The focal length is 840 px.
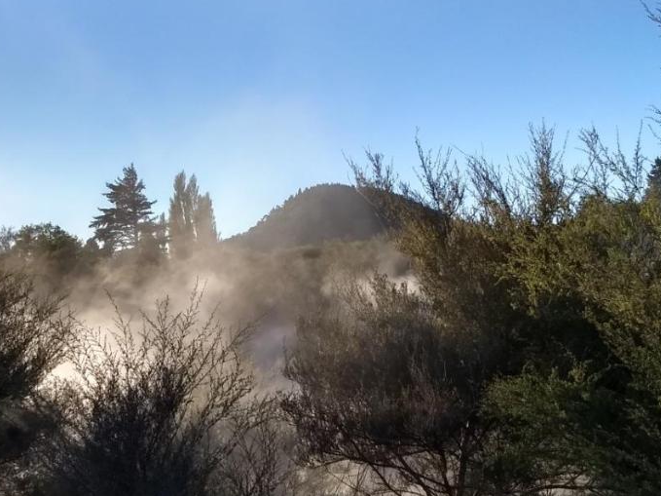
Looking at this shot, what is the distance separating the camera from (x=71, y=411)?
731cm

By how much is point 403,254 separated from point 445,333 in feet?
5.65

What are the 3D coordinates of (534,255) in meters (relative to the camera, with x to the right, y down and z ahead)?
(1.76, 0.08, 7.39)

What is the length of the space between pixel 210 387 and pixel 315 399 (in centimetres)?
134

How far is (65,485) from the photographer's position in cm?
682

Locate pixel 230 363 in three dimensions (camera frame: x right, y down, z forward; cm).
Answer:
(-99, 114, 820)

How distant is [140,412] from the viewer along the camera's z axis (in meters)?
6.75

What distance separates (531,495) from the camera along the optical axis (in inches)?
263

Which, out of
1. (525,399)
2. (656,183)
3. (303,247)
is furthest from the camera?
(303,247)

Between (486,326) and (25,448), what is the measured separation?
4.90 metres

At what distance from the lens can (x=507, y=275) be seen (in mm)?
7715

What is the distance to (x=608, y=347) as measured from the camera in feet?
21.3

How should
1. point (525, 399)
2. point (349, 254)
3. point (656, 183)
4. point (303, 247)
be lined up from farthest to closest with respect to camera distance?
point (303, 247) → point (349, 254) → point (656, 183) → point (525, 399)

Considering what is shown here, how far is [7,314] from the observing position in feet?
30.8

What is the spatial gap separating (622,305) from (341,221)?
156ft

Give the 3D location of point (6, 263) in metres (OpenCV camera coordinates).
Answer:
(-4.88, 0.23, 12.48)

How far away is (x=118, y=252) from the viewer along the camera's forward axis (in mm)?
39151

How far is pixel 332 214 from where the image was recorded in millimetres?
54141

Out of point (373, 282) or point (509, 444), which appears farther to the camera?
point (373, 282)

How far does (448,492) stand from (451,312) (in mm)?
1802

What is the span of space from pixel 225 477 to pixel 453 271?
133 inches

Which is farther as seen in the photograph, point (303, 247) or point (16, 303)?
point (303, 247)
